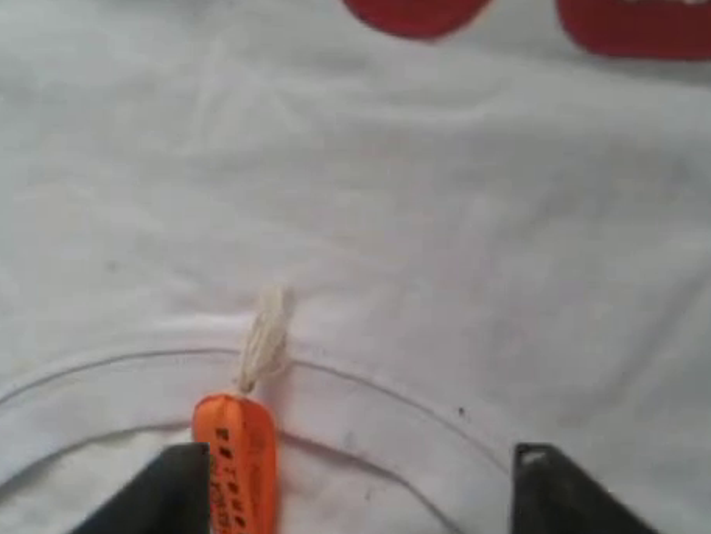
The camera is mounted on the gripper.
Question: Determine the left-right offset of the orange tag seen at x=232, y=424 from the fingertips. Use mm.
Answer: Left: 29 mm.

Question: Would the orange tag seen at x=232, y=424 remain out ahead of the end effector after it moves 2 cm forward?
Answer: Yes.

